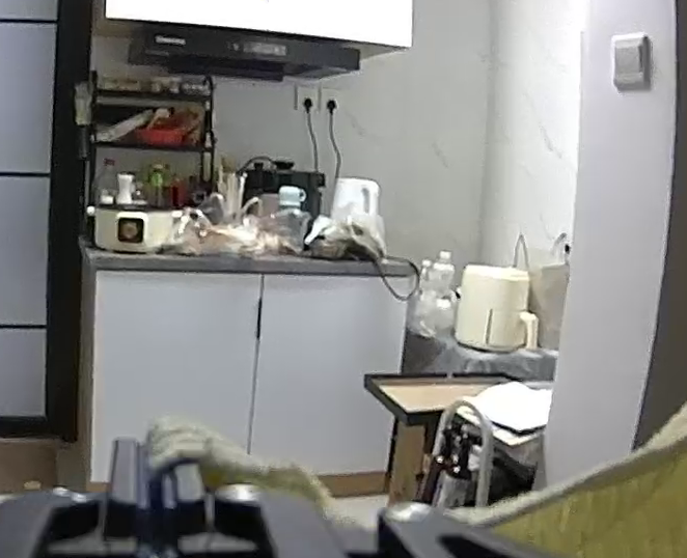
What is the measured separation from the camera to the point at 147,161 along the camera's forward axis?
2.411m

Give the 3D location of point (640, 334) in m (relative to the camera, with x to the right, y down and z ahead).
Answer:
(0.513, 0.091, 1.239)

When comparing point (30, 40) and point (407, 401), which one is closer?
point (407, 401)

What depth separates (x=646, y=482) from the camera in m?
0.187

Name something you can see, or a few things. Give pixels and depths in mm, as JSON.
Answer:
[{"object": "cluttered counter", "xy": [237, 263], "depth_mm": 2160}, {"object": "towel", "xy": [672, 500], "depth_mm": 189}]

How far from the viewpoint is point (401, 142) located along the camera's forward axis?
2.823 meters

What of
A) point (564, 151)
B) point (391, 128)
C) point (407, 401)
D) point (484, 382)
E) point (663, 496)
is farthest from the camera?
point (391, 128)

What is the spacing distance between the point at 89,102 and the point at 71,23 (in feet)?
0.965

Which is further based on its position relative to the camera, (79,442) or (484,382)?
(79,442)

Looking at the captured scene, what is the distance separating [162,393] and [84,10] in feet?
4.232

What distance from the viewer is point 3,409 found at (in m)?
2.491

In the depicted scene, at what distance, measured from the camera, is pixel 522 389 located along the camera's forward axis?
1.670 meters

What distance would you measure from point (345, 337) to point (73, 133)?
1106mm

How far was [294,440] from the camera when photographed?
2336 millimetres

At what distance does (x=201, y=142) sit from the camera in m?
2.464

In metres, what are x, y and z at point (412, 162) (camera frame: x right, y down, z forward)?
(0.266, -0.429, 2.847)

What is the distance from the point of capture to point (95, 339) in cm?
204.7

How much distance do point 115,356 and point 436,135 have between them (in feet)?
4.869
